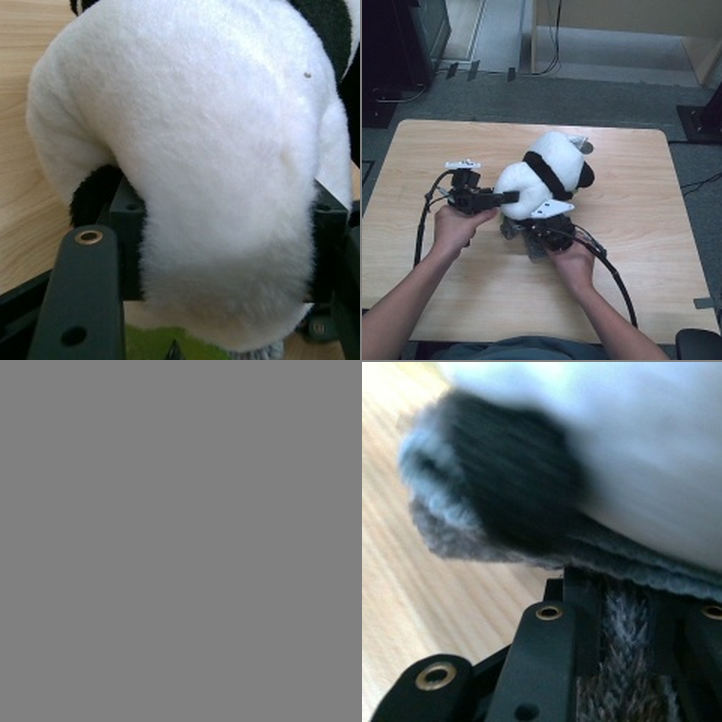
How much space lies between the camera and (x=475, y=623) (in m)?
0.14

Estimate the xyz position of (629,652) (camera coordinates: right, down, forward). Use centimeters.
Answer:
(2.2, 2.7, 7.9)

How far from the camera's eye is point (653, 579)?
75 mm

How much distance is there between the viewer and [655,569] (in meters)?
0.08

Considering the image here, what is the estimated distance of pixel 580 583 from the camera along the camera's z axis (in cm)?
7.9

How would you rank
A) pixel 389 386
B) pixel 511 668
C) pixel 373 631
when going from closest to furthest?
pixel 511 668, pixel 373 631, pixel 389 386

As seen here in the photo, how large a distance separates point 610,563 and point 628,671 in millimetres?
27

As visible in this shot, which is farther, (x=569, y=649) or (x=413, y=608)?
(x=413, y=608)

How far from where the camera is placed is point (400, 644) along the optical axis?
0.13 metres

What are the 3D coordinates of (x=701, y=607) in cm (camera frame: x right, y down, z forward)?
(3.6, 1.5, 7.0)

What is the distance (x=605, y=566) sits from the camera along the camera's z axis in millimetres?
80

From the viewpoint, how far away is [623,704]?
7.8cm

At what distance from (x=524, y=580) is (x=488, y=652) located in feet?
0.11

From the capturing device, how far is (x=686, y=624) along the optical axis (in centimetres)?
6.6

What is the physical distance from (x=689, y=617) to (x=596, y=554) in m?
0.03

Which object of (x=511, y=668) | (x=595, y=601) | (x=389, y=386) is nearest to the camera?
(x=511, y=668)

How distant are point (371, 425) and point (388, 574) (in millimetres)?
105

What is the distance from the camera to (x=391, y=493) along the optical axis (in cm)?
17.7

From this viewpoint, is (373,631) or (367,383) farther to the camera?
(367,383)

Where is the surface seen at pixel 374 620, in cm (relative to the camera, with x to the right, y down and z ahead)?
(-6.6, 3.2, 14.0)

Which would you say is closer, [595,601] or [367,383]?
[595,601]

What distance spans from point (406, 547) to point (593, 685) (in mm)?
112
